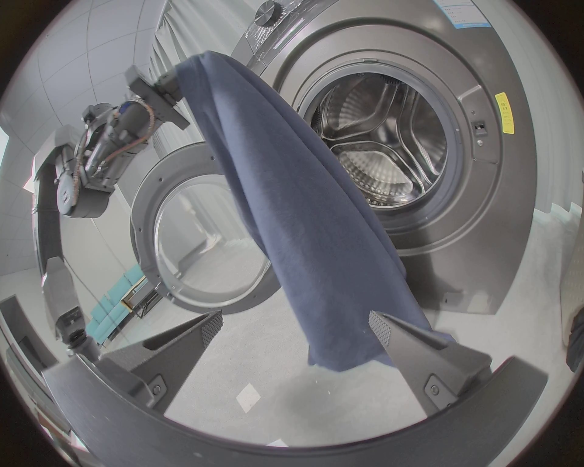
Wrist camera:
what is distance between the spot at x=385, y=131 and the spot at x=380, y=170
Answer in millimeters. 139mm
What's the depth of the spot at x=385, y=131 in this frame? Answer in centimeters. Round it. 40cm
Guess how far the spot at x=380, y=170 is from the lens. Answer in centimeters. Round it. 50cm
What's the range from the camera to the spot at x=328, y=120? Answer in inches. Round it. 20in
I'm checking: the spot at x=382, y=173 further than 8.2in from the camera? Yep
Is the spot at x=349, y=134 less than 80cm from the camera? Yep
